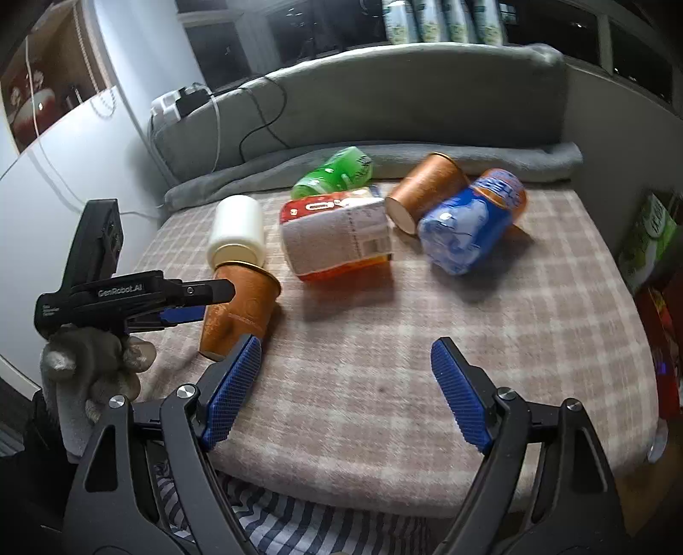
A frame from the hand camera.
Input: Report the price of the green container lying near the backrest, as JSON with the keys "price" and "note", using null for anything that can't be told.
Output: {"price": null, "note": "The price can't be told from the photo."}
Input: Out of the point at (491, 421) and the point at (430, 270), which is closer in? Reply in plain English.
Output: The closer one is the point at (491, 421).
Input: What's farther from the viewpoint: the point at (413, 395) or the point at (356, 322)? Reply in plain English.
Output: That would be the point at (356, 322).
Input: As seen in the photo, which lies farther from the camera: the grey cushion @ (384, 94) or the point at (437, 225)? Reply in plain English.
Output: It would be the grey cushion @ (384, 94).
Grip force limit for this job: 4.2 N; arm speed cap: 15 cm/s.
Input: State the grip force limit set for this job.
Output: 4.2 N
Input: What's the camera-distance offset of the point at (395, 250) beyond the blue bottle @ (470, 231), in metres? A rough figure will do. Reply in plain English.
Output: Looks like 0.09m.
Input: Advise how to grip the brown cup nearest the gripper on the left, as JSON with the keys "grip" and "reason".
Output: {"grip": "Close gently around the side with light, even force", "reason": "The cup looks thin-walled and already dented, so a hard squeeze could crush it"}
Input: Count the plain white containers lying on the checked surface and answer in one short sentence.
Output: There is one plain white container on the checked surface.
